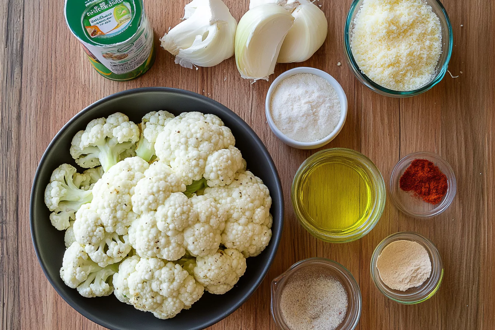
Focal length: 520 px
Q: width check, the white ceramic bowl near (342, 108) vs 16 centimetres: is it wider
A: No.
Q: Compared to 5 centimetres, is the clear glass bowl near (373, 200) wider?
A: Yes.
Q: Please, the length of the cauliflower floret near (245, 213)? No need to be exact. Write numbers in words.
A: Seven centimetres.
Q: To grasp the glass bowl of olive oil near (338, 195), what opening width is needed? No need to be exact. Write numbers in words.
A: Nine centimetres.
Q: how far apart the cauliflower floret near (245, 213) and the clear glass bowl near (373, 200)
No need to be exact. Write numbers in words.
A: Fourteen centimetres.
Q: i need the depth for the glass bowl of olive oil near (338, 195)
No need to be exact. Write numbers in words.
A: Fifty-two centimetres.
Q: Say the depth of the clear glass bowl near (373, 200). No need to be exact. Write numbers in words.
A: Fifty-one centimetres.
